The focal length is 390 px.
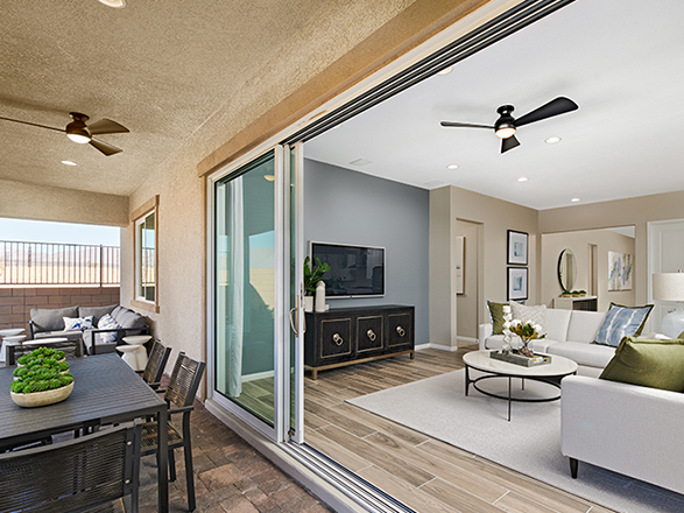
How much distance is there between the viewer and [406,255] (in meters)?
6.04

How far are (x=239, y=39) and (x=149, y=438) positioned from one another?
7.54 ft

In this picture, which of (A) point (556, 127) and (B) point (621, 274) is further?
(B) point (621, 274)

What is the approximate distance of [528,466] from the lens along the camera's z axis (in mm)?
2412

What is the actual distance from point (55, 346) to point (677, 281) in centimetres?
605

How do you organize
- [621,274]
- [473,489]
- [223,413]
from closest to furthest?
1. [473,489]
2. [223,413]
3. [621,274]

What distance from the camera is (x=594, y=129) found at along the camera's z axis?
3.87 meters

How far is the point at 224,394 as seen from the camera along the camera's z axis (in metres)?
3.40

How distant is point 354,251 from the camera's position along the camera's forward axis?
17.4 feet

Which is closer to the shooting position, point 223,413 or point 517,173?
point 223,413

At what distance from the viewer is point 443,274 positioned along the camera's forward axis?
6.20 m

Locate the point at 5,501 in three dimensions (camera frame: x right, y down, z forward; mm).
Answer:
(-912, 665, 1080)

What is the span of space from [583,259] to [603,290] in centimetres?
134

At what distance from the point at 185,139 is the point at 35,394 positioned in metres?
3.06

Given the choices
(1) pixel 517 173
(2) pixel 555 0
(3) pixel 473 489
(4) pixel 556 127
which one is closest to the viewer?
(2) pixel 555 0

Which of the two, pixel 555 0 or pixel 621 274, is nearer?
pixel 555 0

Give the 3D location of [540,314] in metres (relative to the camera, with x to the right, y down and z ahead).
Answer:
(2.55, 0.74, 5.05)

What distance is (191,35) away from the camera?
236 cm

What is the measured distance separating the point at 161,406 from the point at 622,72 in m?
3.61

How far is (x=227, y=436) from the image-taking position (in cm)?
292

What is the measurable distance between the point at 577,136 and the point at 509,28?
329 centimetres

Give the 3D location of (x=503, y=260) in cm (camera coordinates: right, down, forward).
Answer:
(295, 8, 716)

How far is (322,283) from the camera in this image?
470 cm
